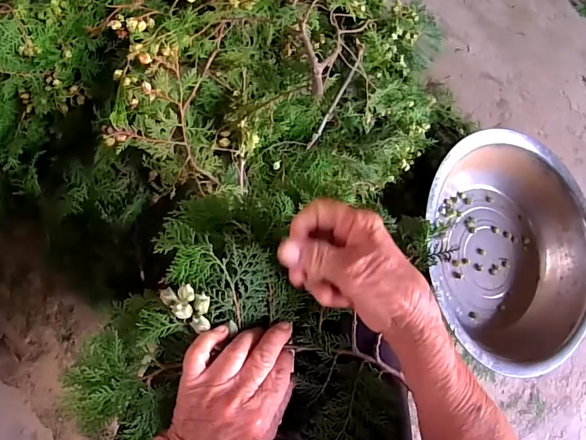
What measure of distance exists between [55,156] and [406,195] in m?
0.64

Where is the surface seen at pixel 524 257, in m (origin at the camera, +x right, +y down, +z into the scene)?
(0.554, 0.064, 0.870)

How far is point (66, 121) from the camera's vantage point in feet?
2.01

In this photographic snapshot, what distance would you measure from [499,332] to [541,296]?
145 millimetres

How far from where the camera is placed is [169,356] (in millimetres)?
313

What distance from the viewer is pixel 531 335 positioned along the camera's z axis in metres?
0.74

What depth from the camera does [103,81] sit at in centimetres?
52.9

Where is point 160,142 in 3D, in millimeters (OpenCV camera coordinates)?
(-171, -107, 529)

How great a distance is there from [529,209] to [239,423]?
84.3 centimetres

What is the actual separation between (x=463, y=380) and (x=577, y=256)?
2.400ft

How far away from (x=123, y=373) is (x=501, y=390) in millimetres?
828

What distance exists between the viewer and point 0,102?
543mm

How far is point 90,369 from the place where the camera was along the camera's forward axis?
305mm

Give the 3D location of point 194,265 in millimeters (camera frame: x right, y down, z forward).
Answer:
(-78, 36, 322)

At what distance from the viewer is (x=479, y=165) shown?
33.52 inches

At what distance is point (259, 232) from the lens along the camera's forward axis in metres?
0.36

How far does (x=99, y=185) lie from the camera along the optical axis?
66.1 cm

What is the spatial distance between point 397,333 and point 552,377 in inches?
32.87
